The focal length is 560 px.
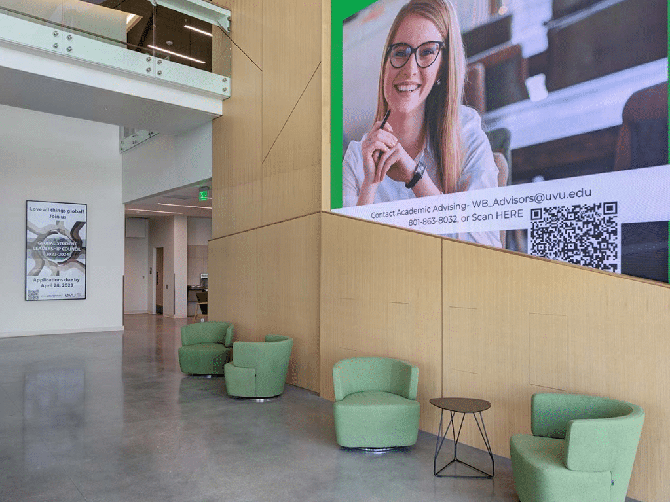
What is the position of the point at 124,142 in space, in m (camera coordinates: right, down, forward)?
(-5.49, -2.83, 14.28)

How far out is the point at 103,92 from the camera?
8.81 m

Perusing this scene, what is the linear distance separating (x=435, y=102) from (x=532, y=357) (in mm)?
2787

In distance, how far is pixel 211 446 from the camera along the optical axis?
5.33m

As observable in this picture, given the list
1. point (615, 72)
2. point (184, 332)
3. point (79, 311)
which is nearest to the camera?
point (615, 72)

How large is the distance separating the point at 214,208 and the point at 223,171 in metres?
0.71

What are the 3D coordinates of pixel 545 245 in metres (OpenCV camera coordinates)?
(1.82, -0.05, 4.89)

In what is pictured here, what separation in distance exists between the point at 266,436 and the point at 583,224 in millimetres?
3629

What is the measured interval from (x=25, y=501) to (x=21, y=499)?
0.06m

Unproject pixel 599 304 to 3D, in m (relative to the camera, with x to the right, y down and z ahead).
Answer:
(2.10, 0.43, 4.48)

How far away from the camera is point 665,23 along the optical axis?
13.8 ft

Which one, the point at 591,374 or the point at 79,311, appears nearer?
the point at 591,374

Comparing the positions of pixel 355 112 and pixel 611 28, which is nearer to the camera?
pixel 611 28

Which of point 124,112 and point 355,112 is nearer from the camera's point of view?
point 355,112

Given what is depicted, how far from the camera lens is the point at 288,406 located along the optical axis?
693 centimetres

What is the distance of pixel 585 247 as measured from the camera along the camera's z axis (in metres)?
4.62

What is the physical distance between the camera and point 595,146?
4.59 metres

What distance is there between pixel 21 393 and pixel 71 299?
705 centimetres

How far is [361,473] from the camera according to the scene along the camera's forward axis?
15.5 feet

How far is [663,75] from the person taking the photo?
4.19 m

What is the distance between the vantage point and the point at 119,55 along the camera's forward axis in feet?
28.3

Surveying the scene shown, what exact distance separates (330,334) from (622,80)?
434cm

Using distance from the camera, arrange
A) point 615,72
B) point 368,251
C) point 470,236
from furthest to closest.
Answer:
point 368,251
point 470,236
point 615,72
